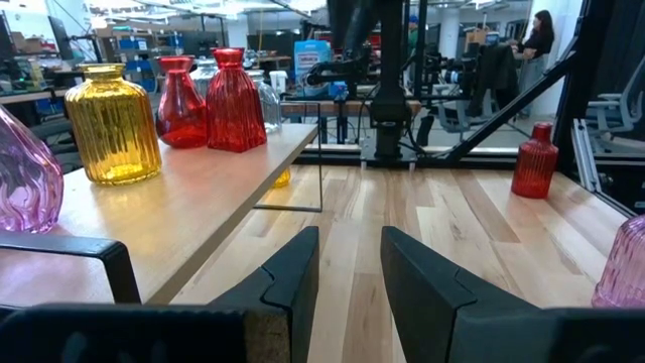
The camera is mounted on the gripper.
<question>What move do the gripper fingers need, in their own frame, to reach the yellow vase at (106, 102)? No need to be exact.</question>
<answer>left by 18 centimeters / up by 3 centimeters / forward by 16 centimeters</answer>
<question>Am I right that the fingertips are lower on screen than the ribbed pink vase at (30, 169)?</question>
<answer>yes</answer>
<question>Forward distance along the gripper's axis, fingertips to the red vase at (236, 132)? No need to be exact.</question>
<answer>~26 centimeters</answer>
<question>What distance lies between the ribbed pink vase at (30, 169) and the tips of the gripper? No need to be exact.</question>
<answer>~20 centimeters</answer>
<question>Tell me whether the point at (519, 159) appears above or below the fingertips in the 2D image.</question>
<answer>above</answer>
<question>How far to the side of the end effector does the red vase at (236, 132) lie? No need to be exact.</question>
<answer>left by 11 centimeters</answer>
